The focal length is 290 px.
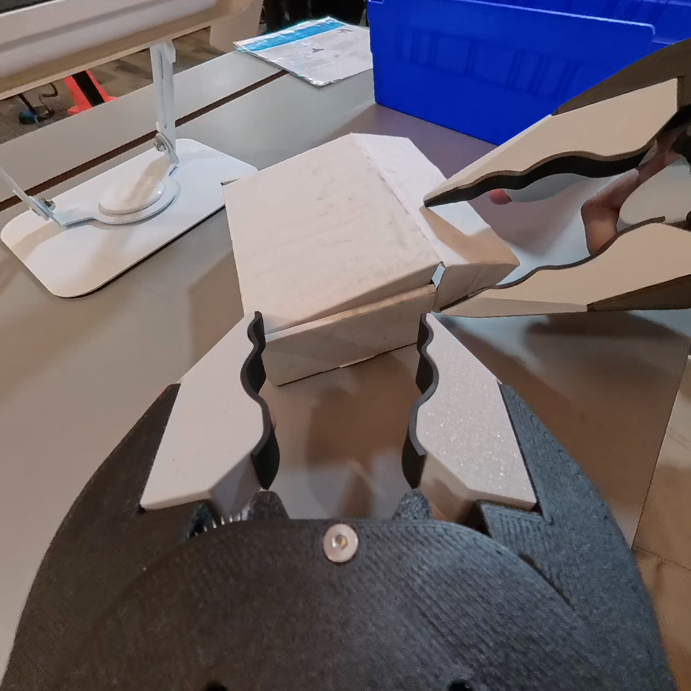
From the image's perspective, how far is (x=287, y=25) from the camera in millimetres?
2062

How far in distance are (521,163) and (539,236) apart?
0.136 metres

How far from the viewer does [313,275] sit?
15.6 cm

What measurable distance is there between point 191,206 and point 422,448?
0.327 m

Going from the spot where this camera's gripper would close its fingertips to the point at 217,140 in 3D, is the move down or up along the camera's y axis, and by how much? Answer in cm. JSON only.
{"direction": "up", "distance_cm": 24.4}

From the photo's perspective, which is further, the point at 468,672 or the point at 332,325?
the point at 332,325

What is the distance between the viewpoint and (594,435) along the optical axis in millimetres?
163

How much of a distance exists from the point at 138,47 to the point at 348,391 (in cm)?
26.1

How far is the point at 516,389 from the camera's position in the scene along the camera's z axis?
179 millimetres

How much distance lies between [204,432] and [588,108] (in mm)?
195

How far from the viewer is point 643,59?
0.117 m

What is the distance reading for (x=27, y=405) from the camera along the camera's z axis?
19.2cm

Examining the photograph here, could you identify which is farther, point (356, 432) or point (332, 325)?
point (356, 432)

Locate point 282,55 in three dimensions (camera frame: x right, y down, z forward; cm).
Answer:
(-11.1, -50.8, 50.8)

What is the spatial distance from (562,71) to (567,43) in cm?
1.8

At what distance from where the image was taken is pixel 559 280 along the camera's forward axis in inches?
5.23

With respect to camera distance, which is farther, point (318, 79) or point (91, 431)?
point (318, 79)

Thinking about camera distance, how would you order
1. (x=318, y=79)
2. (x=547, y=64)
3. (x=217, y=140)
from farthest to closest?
(x=318, y=79) > (x=217, y=140) > (x=547, y=64)

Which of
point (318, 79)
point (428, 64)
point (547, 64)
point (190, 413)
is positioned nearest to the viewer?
point (190, 413)

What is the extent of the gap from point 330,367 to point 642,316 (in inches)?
8.58

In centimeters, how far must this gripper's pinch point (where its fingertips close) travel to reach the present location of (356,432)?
6.9

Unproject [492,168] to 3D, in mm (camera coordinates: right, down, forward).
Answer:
(73, -87, 143)

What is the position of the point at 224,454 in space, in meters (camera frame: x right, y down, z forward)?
(-0.029, 0.026, 0.069)

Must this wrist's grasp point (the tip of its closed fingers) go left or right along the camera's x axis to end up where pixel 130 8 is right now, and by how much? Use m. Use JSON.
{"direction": "left", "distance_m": 0.125}

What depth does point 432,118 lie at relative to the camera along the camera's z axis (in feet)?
1.164

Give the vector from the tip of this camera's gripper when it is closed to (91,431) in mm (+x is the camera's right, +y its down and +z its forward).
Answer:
(-158, 68, 28)

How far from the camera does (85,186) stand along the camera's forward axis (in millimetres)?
320
